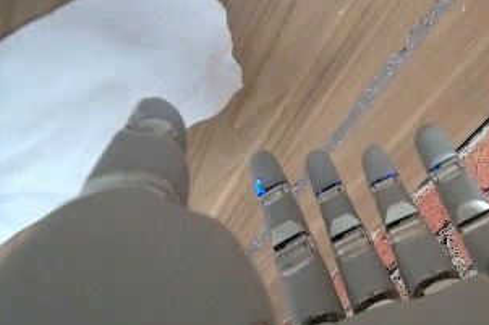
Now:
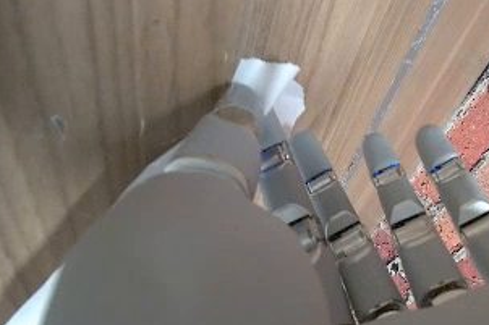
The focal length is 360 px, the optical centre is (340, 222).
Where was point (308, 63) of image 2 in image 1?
[265, 43]
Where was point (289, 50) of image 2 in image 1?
[249, 18]
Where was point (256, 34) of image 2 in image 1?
out of view
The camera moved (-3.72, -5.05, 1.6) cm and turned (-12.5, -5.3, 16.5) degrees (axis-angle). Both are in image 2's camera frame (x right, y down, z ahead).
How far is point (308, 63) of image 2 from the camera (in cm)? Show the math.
Same point in image 1: (265, 43)
Lens distortion: small, but non-square pixels can throw off triangulation
Depth ≈ 15.1 cm
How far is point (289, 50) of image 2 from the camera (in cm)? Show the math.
Same point in image 1: (249, 18)
Lens distortion: small, but non-square pixels can throw off triangulation
Depth ≈ 13.6 cm
